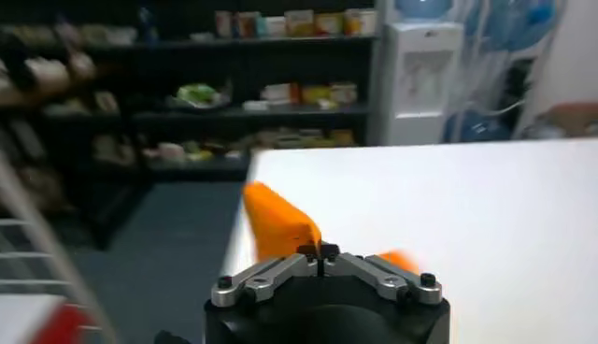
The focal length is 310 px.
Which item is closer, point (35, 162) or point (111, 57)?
point (35, 162)

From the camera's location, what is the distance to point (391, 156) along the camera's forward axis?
0.60 m

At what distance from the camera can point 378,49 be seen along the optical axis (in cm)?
169.3

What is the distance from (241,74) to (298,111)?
0.45 metres

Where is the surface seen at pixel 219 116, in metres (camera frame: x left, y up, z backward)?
(0.442, 0.333, -1.697)

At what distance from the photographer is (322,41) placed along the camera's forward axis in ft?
4.94

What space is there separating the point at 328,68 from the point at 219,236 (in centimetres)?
113.5

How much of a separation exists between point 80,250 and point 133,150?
583mm

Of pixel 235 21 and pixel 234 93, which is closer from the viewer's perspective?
pixel 235 21

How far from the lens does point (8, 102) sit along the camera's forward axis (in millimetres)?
1061

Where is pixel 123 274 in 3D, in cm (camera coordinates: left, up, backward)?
(79.9, -44.2, -139.2)

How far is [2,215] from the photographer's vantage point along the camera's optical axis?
5.299ft

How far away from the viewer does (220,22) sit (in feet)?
5.49

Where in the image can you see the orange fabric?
(277,223)

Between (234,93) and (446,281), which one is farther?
(234,93)

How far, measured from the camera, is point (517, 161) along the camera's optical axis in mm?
566

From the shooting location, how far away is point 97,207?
70.68 inches

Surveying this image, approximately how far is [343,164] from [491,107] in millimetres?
1751
